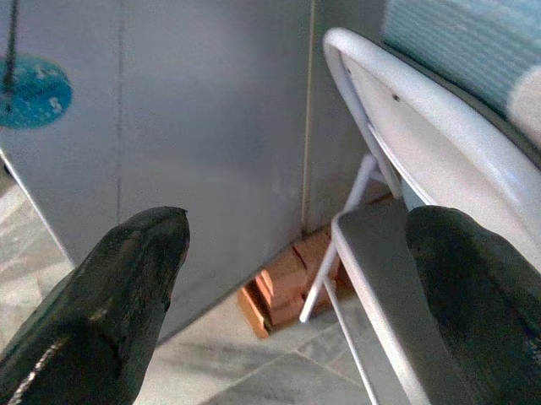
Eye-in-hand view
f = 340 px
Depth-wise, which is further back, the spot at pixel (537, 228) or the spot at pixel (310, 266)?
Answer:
spot at pixel (310, 266)
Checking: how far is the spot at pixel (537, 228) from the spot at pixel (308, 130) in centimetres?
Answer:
47.0
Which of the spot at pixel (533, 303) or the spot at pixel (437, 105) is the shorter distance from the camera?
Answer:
spot at pixel (533, 303)
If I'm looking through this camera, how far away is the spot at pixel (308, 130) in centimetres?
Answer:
62.8
